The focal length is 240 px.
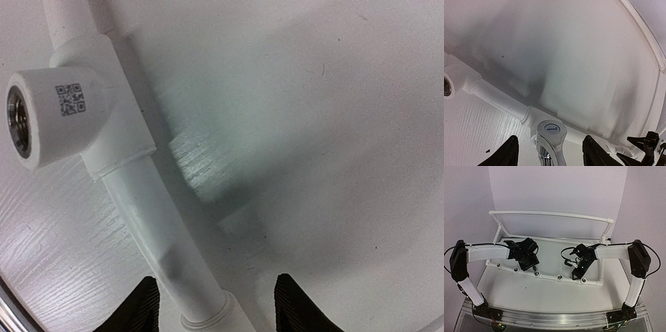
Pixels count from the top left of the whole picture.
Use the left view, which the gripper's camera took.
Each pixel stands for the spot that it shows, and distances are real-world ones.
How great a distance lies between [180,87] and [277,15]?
64mm

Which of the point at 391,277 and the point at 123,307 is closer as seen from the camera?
the point at 123,307

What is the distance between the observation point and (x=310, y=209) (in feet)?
0.391

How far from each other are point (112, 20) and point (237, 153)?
0.105 meters

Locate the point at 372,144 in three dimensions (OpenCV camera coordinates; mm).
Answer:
(83, -12, 110)

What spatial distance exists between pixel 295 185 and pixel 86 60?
0.381 ft

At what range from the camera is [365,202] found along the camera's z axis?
116 millimetres

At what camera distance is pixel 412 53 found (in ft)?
0.320

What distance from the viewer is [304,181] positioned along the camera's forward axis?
0.384 ft

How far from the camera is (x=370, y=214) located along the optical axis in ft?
0.382

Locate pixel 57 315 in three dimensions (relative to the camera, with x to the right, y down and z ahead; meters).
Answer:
(-0.149, 0.139, 0.158)

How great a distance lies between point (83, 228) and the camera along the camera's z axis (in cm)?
13.4

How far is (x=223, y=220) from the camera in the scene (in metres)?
0.124

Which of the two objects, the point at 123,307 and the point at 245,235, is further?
the point at 245,235

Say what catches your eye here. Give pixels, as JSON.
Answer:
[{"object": "black QR code", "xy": [69, 99]}, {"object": "tee socket", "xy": [77, 124]}]

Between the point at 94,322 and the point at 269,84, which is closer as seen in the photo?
the point at 269,84

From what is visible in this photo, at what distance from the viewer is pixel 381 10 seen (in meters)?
0.095

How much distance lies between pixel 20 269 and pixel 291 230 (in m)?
0.231
